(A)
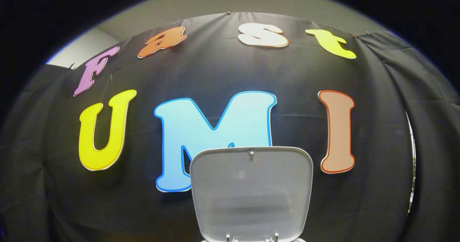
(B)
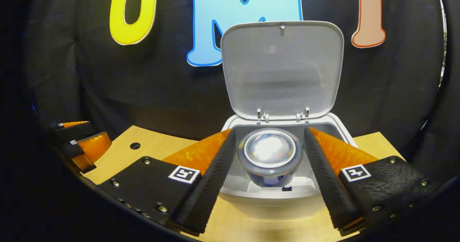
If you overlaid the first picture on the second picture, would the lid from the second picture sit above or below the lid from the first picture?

above

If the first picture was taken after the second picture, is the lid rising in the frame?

no

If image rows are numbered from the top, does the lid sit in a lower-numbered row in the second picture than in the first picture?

yes

